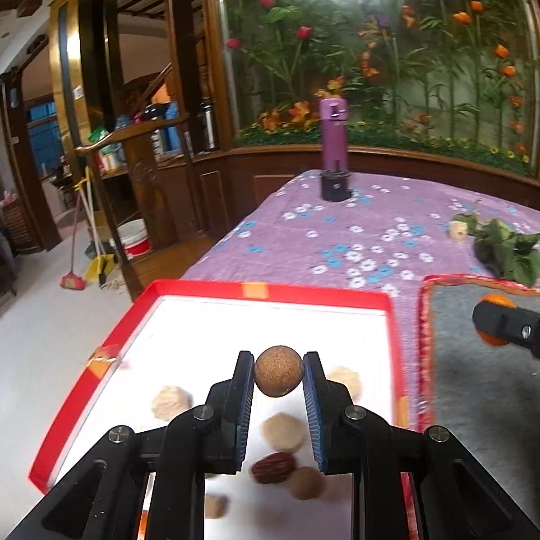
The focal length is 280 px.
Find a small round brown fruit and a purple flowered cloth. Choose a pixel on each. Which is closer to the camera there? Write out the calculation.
Small round brown fruit: pixel (279, 377), depth: about 10.7 cm
Purple flowered cloth: pixel (348, 235), depth: about 43.8 cm
Compare the depths: 10.7 < 43.8
Answer: small round brown fruit
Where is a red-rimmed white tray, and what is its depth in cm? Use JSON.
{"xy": [271, 289], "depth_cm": 28.3}
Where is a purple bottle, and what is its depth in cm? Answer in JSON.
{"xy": [334, 136], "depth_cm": 54.8}
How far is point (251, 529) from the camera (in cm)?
12.6
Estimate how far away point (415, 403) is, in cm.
19.6
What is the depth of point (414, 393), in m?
0.205
